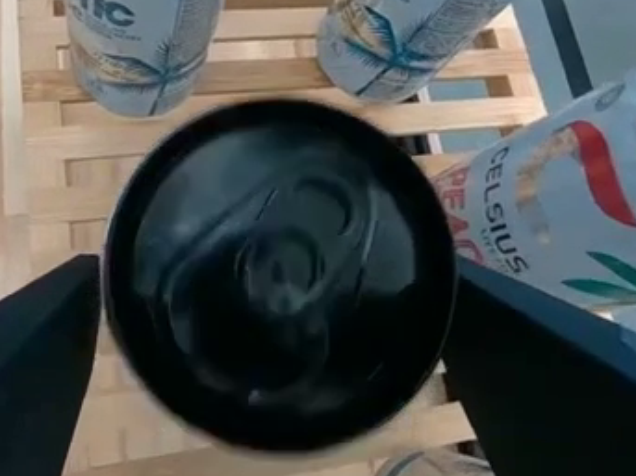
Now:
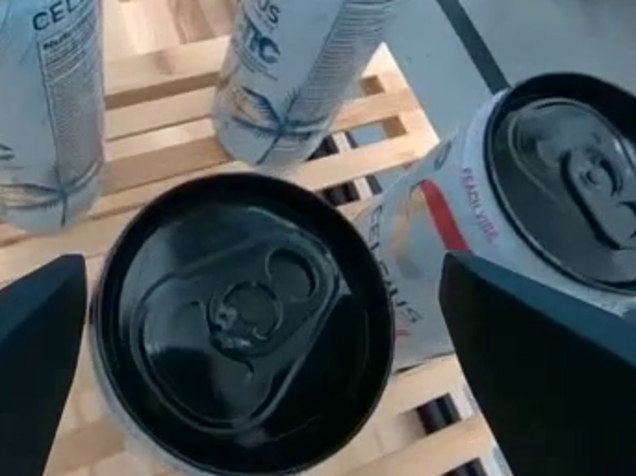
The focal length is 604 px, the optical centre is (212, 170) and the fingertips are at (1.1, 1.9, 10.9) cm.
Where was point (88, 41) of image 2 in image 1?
out of view
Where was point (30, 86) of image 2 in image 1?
out of view
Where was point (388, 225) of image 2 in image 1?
[516, 165]
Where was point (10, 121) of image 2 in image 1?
out of view
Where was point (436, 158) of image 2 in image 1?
[599, 99]
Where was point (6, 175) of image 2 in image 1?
[115, 44]
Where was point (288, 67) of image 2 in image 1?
out of view
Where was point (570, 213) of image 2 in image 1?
out of view
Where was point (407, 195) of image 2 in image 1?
[549, 136]
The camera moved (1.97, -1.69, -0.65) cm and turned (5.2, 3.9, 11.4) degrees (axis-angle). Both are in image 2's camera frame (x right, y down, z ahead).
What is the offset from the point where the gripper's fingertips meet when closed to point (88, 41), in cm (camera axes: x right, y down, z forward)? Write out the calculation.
In image 1: out of view, so can't triangulate
Depth ≈ 16.4 cm
Right of the camera = (x − centre x) × depth / focal length = (88 − 212) × 16.4 / 604 = -3.4 cm
Down from the camera = (y − centre y) × depth / focal length = (41 − 170) × 16.4 / 604 = -3.5 cm
From the fingertips = (right, down, depth) − fingertips = (-3.4, -3.5, 16.4) − (1.1, 1.9, 10.9) = (-4.5, -5.4, 5.5) cm
Between the fingers? no
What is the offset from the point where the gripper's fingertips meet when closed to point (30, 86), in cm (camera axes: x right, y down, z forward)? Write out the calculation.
In image 1: out of view, so can't triangulate
Depth ≈ 16.1 cm
Right of the camera = (x − centre x) × depth / focal length = (30 − 212) × 16.1 / 604 = -4.9 cm
Down from the camera = (y − centre y) × depth / focal length = (86 − 170) × 16.1 / 604 = -2.2 cm
From the fingertips = (right, down, depth) − fingertips = (-4.9, -2.2, 16.1) − (1.1, 1.9, 10.9) = (-6.0, -4.1, 5.2) cm
Between the fingers? no
